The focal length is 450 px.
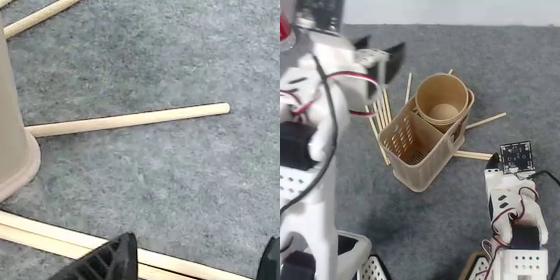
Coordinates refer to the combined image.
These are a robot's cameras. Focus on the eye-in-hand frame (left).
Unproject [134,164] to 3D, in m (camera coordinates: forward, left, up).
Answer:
(0.214, 0.003, -0.012)

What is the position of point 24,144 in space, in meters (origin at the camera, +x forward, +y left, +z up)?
(0.192, 0.049, -0.002)

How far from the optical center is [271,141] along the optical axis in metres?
0.227

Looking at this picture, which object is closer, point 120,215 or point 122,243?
point 122,243

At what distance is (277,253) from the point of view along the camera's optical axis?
122mm

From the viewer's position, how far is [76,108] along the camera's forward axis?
0.234 metres

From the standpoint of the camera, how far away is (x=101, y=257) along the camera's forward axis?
121 millimetres

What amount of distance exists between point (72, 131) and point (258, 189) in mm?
93

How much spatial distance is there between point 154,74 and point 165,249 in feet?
0.336

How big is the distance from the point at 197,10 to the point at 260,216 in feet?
0.470

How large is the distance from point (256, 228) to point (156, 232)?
0.045 m

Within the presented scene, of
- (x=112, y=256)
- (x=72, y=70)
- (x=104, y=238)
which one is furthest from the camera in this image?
(x=72, y=70)

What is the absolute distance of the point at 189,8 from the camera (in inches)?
11.24

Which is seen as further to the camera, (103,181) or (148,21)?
(148,21)

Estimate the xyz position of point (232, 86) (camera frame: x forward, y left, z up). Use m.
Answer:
(0.248, -0.051, 0.029)

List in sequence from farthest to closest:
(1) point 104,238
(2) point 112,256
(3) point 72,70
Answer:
(3) point 72,70 → (1) point 104,238 → (2) point 112,256

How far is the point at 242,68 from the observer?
0.842 ft

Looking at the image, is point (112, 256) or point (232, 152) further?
point (232, 152)

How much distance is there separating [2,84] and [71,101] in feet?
0.261

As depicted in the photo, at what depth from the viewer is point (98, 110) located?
234 millimetres

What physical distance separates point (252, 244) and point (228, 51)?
120 millimetres

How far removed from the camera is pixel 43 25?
0.268 meters

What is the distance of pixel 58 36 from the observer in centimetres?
26.4
